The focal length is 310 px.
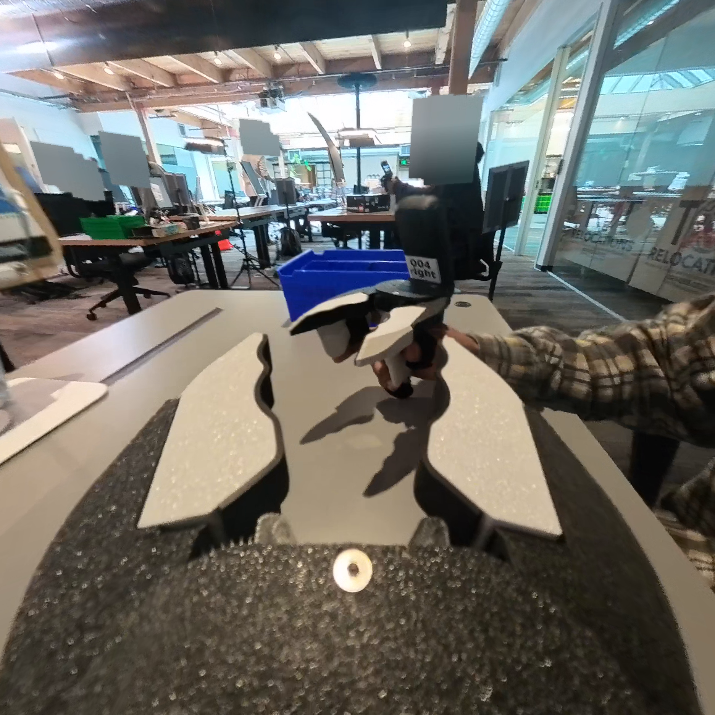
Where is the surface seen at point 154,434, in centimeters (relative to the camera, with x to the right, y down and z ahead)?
(-5.1, 1.9, 7.7)

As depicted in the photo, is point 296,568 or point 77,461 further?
point 77,461

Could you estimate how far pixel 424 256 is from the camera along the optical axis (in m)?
0.308

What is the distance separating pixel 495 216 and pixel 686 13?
2301 mm

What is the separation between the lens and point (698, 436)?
1.058ft

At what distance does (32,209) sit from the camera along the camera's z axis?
1.168 feet

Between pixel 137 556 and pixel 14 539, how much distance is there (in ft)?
0.973

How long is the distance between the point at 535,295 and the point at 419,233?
129.14 inches

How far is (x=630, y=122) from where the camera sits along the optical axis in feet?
8.624

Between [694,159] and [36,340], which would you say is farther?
[36,340]

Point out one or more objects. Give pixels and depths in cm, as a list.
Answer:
- plaid sleeve [604, 373]: 33.9 cm
- blue bin [338, 278]: 51.6 cm
- grey table [326, 468]: 28.1 cm

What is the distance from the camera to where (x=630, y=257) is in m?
2.706

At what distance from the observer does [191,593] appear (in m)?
0.046

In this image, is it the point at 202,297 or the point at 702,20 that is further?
the point at 702,20

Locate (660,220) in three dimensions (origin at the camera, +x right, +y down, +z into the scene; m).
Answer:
(2.331, -1.053, 2.371)

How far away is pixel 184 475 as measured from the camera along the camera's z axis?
6.7 centimetres

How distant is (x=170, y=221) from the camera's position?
9.085 ft

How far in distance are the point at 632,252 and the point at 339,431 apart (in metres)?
3.489
